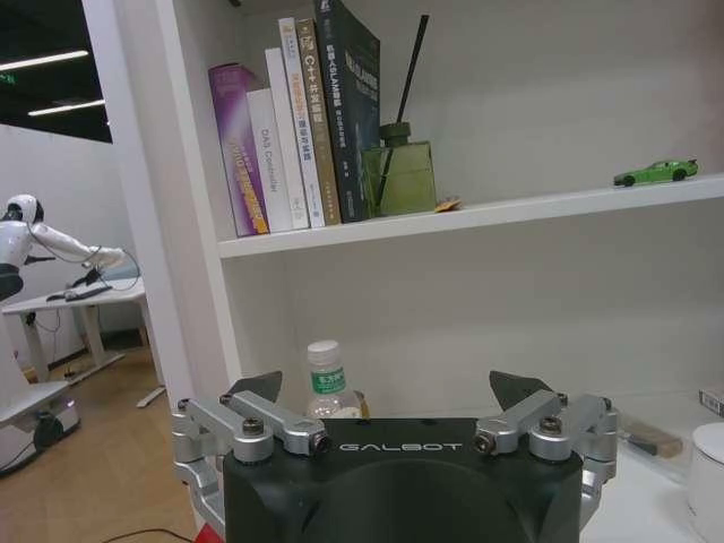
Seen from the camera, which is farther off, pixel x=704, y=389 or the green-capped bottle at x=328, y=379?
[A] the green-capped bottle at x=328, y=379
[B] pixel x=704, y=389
[B]

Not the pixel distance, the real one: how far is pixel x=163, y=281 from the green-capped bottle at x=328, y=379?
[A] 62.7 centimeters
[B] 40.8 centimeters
[B]

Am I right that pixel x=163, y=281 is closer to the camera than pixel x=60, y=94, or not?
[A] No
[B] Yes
[B]

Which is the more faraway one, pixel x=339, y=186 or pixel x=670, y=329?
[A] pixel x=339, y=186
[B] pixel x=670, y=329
[B]

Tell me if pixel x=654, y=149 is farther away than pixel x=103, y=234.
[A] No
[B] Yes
[A]

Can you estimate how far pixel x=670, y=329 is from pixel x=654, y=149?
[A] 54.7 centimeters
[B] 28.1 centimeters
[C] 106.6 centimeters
[B]

